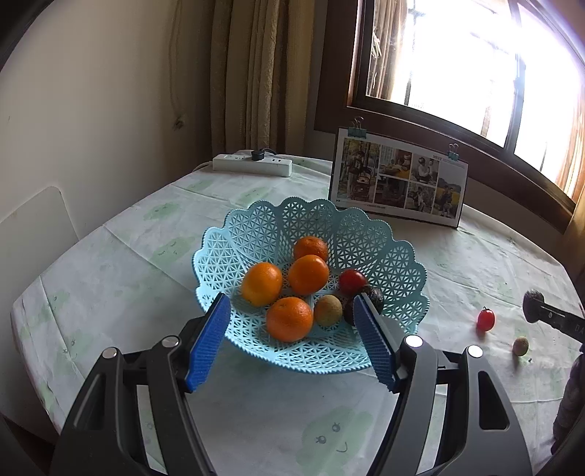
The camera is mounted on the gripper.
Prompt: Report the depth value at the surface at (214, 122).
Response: 72 centimeters

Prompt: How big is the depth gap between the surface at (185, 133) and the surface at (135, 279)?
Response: 47 centimeters

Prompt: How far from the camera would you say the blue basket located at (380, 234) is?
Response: 25 centimeters

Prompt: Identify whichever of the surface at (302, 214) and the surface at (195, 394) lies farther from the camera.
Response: the surface at (302, 214)

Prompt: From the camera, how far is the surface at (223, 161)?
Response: 48 centimeters

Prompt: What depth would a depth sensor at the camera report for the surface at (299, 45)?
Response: 54 centimeters

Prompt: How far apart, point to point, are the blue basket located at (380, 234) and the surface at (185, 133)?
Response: 76 centimeters

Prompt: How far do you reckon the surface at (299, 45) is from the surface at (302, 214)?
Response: 66 centimeters

